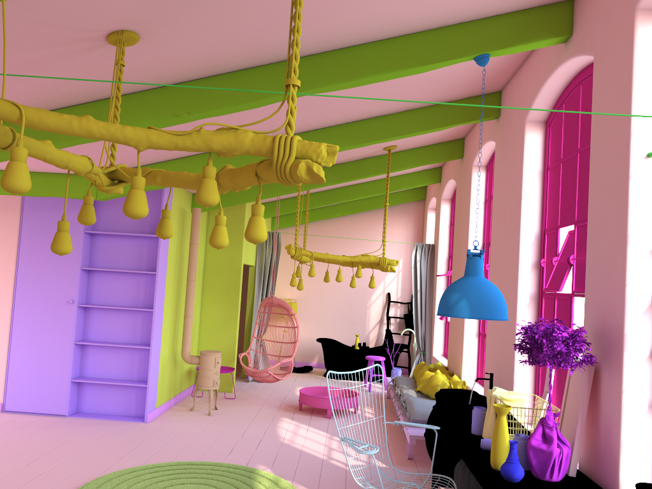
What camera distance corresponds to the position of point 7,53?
340 centimetres

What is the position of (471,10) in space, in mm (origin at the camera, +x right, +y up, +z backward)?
(1054, 1743, -4091)

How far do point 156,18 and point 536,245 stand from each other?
3765 mm

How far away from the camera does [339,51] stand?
169 inches

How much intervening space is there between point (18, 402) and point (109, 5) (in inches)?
227

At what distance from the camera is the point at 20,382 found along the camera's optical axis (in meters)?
7.09

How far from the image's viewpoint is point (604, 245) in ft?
11.4

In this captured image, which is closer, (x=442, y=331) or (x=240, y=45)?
(x=240, y=45)

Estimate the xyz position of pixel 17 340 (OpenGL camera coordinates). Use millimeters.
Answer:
(-3891, -1135, -7122)

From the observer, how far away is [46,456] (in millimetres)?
5574

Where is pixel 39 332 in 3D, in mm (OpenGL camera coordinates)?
(-3615, -1029, -7115)

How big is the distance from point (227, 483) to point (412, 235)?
8288 millimetres

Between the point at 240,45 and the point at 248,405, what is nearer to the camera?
the point at 240,45

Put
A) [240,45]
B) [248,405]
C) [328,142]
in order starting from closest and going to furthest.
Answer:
[240,45] → [328,142] → [248,405]

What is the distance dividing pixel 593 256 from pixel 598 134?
31.2 inches

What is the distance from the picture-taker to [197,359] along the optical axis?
307 inches

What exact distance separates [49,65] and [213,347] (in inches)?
245

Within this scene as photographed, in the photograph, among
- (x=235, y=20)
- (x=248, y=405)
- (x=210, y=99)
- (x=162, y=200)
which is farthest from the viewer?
(x=248, y=405)

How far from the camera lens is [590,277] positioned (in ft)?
12.0

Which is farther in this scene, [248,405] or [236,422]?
[248,405]

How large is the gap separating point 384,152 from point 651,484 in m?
5.89

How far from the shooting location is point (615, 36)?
351 cm

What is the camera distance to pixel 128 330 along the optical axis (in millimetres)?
7326
